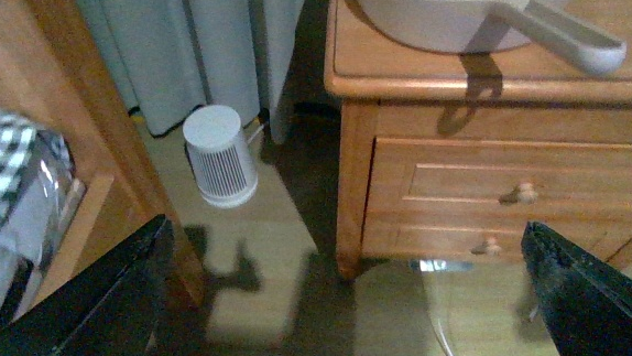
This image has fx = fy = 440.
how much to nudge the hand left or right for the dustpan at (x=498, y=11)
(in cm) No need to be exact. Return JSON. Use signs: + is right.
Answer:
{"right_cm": 15}
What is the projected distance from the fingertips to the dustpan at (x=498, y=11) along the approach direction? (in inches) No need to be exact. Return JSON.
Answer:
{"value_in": 12}
